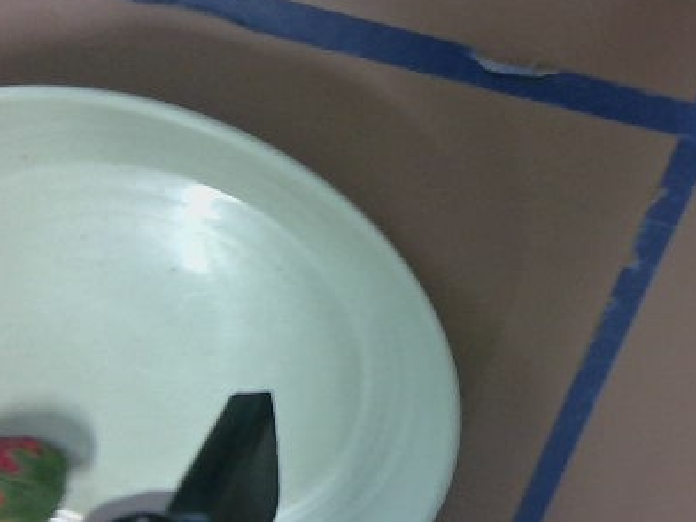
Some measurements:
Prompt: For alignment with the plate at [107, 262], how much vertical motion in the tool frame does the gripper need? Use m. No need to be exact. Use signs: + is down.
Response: -0.01

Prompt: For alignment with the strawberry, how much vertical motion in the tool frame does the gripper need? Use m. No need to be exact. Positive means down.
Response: +0.06

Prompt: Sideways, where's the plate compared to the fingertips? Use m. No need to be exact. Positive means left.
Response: +0.11

